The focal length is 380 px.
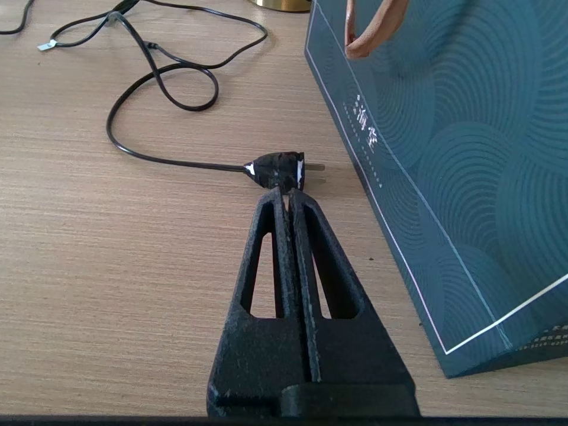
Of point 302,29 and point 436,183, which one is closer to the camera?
point 436,183

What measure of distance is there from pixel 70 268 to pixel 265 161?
5.84 inches

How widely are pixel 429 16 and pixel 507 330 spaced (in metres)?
0.149

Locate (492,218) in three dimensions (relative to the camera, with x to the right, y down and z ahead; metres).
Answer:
(0.089, 0.002, 0.171)

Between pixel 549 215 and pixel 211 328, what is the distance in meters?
0.172

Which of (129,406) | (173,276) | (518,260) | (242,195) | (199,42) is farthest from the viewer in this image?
(199,42)

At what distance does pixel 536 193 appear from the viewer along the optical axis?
0.147 metres

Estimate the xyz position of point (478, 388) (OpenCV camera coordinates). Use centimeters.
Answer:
(10.9, 9.9, 22.1)

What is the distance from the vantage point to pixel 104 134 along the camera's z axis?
0.307 meters

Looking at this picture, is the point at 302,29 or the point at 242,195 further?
the point at 302,29

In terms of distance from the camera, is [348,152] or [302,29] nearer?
[348,152]

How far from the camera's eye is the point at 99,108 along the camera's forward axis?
32.5cm

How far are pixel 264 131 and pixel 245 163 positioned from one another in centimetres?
4.0

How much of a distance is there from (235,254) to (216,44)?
24.7 centimetres

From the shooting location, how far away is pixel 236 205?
27.6 cm

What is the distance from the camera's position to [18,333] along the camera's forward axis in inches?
8.22

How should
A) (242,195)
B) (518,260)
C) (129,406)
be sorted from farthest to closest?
(242,195) > (129,406) > (518,260)

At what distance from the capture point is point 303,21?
1.386 ft

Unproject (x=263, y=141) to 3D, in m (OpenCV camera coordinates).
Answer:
(-0.018, -0.059, 0.318)

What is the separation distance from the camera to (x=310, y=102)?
350mm

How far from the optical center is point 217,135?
31.7 centimetres

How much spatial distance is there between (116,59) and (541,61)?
35.8cm

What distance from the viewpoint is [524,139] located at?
0.148 m
